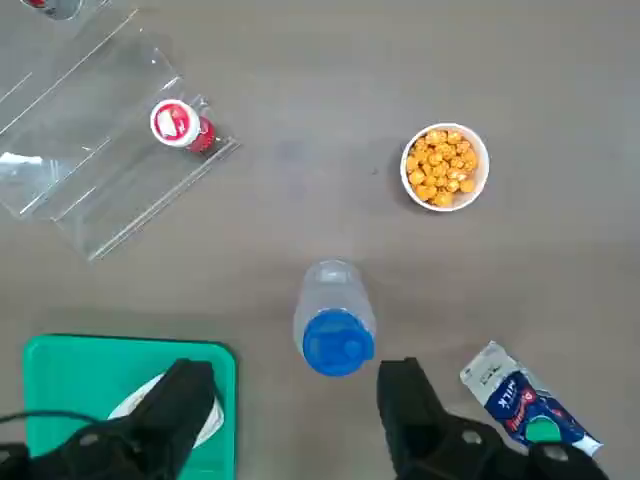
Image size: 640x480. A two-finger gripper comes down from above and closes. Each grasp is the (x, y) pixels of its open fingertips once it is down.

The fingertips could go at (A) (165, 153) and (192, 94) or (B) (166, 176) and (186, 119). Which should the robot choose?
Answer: A

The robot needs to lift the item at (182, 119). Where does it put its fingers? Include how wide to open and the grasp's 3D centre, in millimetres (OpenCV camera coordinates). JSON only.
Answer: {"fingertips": [[173, 153], [193, 99]], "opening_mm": 74, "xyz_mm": [-179, -151, 494]}

